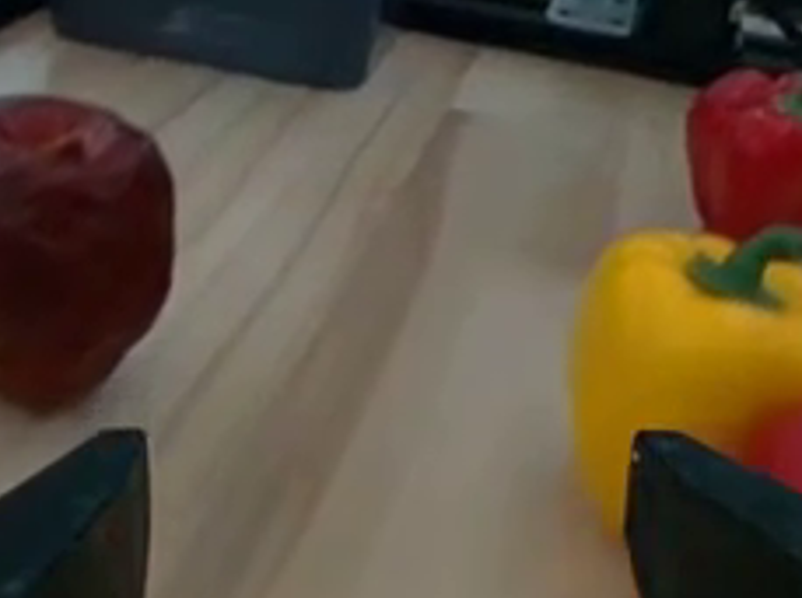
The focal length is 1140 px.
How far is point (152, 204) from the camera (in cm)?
31.4
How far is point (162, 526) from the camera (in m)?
0.300
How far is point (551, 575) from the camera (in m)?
0.299
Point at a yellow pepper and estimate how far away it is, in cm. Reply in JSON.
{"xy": [719, 340], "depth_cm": 27.3}
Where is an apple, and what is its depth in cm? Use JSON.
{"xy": [50, 197], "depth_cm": 29.5}
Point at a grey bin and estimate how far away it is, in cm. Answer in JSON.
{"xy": [260, 5], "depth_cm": 56.9}
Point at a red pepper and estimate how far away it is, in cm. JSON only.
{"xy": [779, 141], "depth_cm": 42.8}
